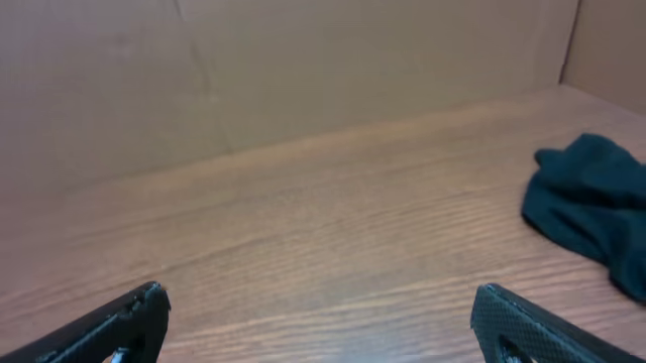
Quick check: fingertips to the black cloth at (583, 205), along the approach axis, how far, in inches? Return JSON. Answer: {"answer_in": 9.9}
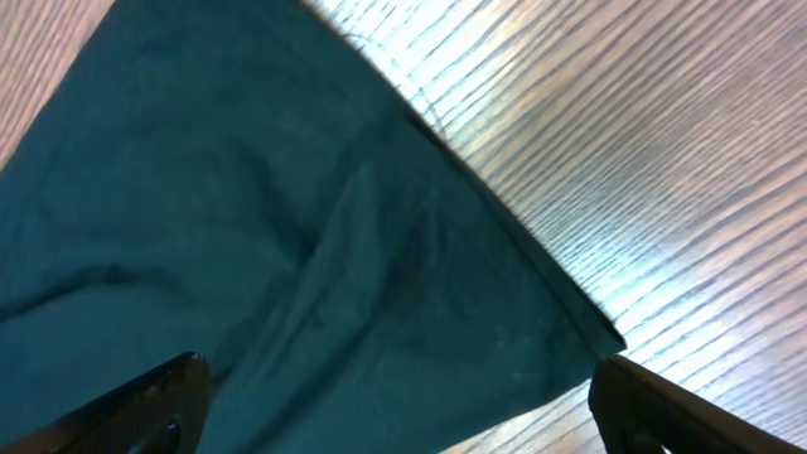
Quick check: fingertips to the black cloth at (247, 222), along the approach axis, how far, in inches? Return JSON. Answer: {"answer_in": 5.3}
